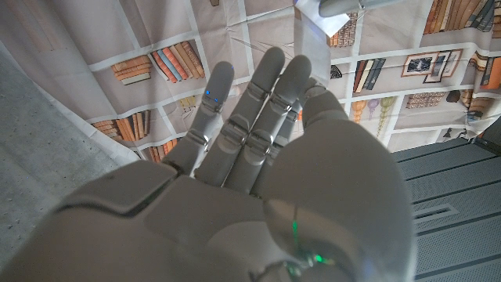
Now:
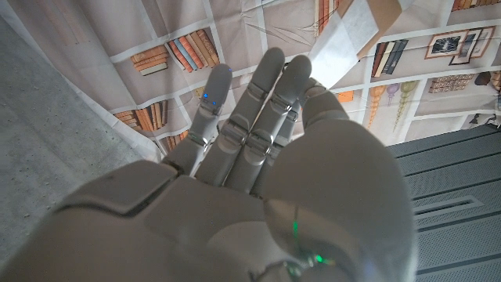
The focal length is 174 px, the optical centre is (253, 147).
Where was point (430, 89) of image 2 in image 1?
[407, 105]
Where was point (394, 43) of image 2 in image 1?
[373, 61]
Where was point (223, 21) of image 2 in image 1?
[208, 34]
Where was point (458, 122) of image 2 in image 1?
[433, 136]
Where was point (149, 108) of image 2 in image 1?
[130, 118]
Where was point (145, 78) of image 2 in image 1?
[127, 88]
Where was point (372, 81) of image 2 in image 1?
[353, 96]
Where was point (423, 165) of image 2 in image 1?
[404, 174]
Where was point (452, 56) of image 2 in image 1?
[425, 74]
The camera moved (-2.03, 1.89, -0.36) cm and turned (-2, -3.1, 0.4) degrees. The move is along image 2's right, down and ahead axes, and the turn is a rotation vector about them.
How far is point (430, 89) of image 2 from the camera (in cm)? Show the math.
Same point in image 1: (407, 105)
Lens distortion: small
Corrected for the turn = (407, 105) rotated by (2, 3.1, -0.4) degrees = (426, 95)
Shift in y = 95 − 89 = 6 px, too small to triangulate
Depth by eye ≈ 66.9 cm
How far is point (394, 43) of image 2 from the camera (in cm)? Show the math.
Same point in image 1: (373, 61)
Lens distortion: small, but non-square pixels can throw off triangulation
Depth by eye ≈ 58.1 cm
